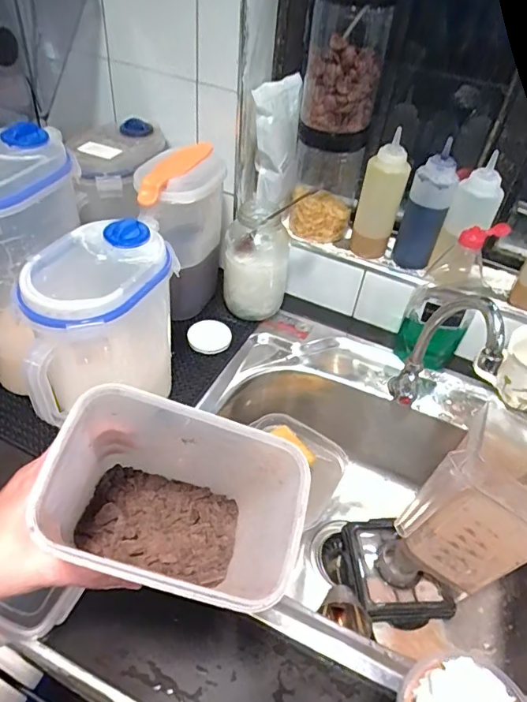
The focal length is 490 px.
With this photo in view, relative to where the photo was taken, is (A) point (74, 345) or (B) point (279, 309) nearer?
(A) point (74, 345)

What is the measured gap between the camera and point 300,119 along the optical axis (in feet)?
2.34

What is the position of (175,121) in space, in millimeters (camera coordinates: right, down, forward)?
(-133, -346, 737)

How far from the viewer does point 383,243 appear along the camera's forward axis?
2.473 feet

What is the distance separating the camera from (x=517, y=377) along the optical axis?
2.182ft

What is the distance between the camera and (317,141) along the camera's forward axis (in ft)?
2.21

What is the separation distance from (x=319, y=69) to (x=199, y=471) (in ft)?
1.70

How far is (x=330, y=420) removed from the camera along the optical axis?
76.5 centimetres

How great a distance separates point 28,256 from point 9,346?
12.2cm

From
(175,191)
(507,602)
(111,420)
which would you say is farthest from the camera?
(507,602)

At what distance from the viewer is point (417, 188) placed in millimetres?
675

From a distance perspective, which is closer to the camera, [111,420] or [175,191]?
[111,420]

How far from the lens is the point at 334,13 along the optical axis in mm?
587

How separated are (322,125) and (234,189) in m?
0.18

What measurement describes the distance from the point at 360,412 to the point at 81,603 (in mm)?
452

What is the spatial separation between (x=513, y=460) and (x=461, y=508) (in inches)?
4.91

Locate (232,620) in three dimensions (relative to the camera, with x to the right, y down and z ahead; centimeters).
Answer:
(-3.0, 26.0, 47.2)

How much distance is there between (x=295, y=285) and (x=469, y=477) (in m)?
0.41

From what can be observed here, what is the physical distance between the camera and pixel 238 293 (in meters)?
0.74

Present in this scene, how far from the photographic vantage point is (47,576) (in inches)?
12.05

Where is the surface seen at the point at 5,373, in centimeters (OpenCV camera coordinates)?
(-31.9, 2.8, 60.3)

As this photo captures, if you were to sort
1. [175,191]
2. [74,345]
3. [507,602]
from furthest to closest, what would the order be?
[507,602]
[175,191]
[74,345]

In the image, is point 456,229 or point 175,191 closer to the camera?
point 175,191
